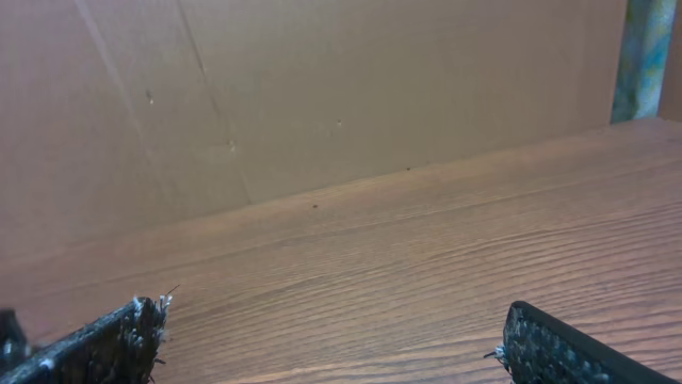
Q1. Point 358,170 further away than point 516,177? Return a boolean.
A1. true

Q2. Could you estimate how far point 606,154 is from the camera (cm)?
A2. 52

Q3. How far apart, point to point, are point 564,274 and point 606,154 (cm)?
A3. 30

Q4. How far is point 564,274 from me, looking through this camera (cm)?
A4. 33

Q5. does point 326,157 sit further than 100 cm away from the lens
Return a boolean.
A5. false

